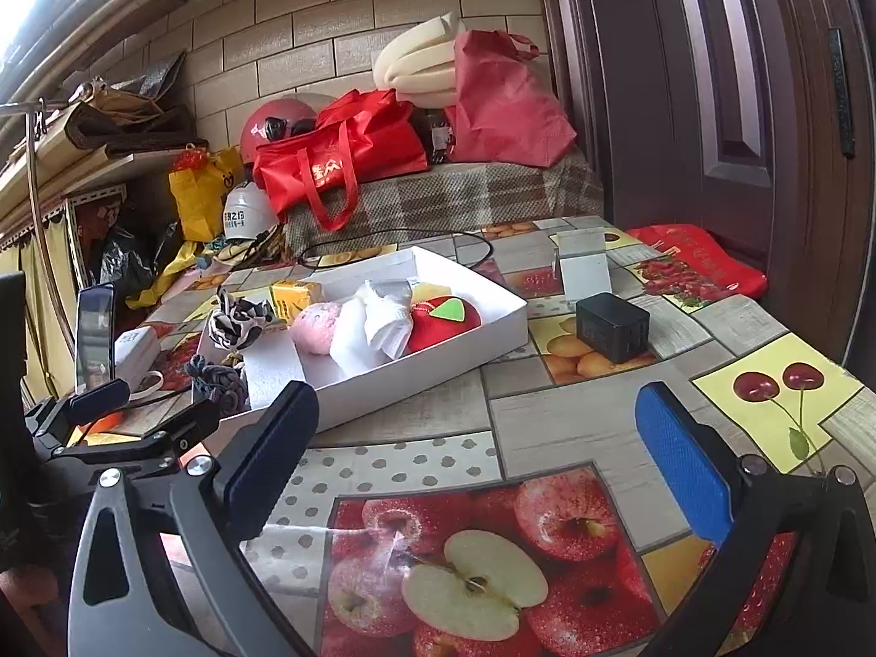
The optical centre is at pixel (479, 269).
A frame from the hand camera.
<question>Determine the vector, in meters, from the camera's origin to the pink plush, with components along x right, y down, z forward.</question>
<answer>(-0.157, 0.053, 0.336)</answer>
